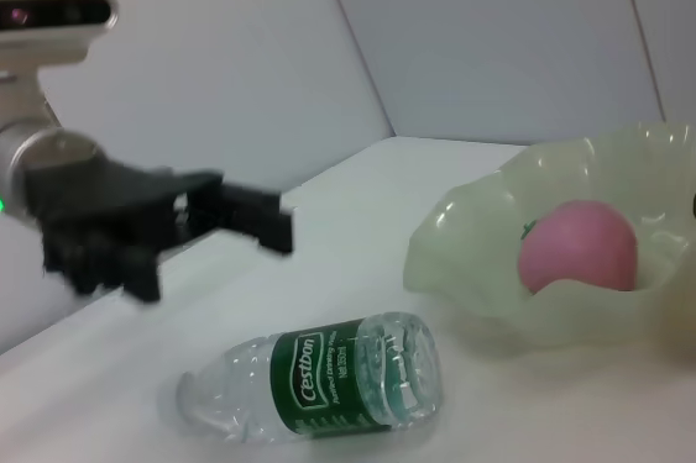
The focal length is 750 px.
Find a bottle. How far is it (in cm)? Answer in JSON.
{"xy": [364, 374], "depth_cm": 39.4}
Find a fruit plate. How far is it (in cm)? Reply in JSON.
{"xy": [638, 169], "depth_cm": 50.2}
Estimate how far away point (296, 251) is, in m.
0.726
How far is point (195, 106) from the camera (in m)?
0.864
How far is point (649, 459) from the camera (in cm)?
33.0
